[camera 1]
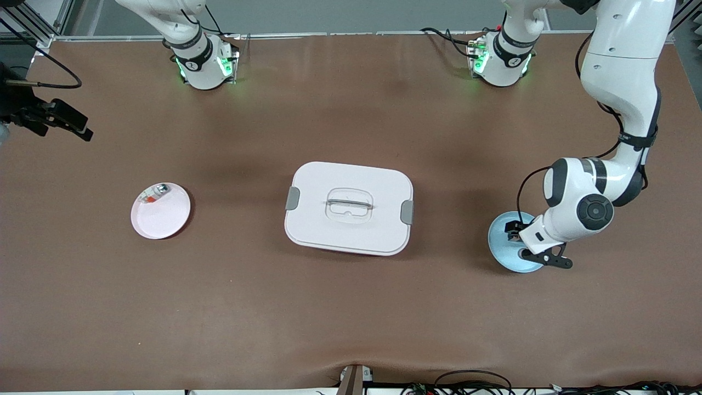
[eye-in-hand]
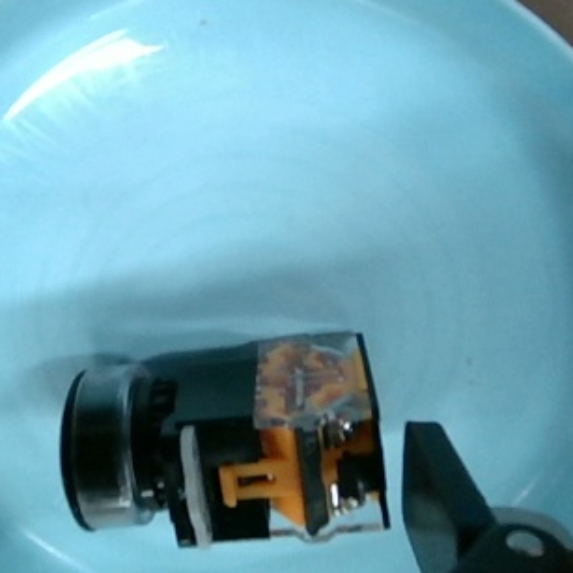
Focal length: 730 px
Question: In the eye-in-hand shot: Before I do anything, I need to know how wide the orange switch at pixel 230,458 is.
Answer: 4.2 centimeters.

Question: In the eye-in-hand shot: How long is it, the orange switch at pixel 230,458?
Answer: 6.4 centimeters.

